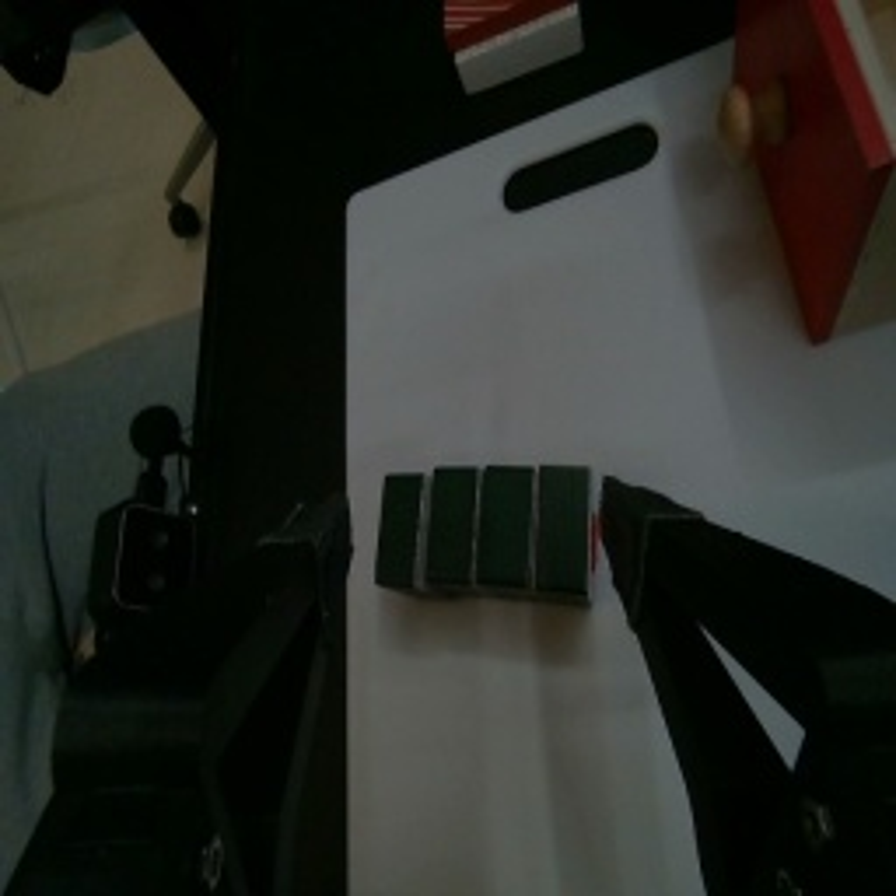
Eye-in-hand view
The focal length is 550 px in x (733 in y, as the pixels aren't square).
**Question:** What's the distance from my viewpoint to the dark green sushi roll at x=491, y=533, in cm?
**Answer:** 20.7 centimetres

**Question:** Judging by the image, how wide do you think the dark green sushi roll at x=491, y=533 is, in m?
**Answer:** 0.019 metres

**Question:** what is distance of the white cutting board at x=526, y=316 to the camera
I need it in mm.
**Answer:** 259 millimetres

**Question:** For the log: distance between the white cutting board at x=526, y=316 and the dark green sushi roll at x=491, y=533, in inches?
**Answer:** 3.5 inches

